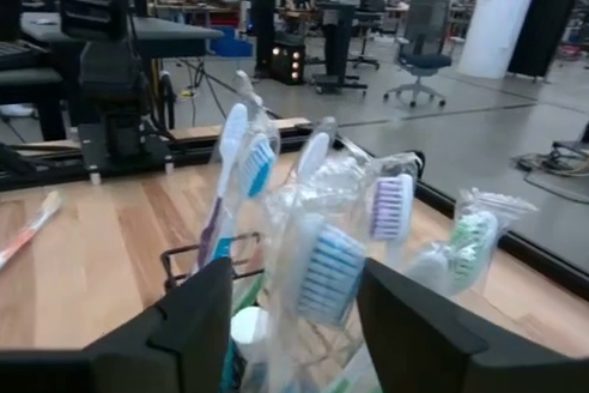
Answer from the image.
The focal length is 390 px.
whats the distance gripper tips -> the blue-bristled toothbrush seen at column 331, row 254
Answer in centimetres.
I estimate 1.3 cm.
